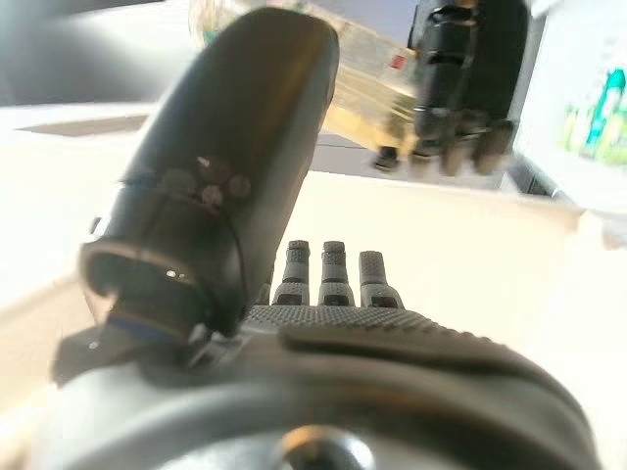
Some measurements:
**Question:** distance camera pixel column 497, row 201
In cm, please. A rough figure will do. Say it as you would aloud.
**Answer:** Twenty-eight centimetres.

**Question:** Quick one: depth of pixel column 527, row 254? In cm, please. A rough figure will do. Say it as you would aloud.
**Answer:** Twenty-seven centimetres.

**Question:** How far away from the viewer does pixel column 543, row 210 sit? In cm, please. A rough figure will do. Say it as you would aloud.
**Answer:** Twenty-seven centimetres.

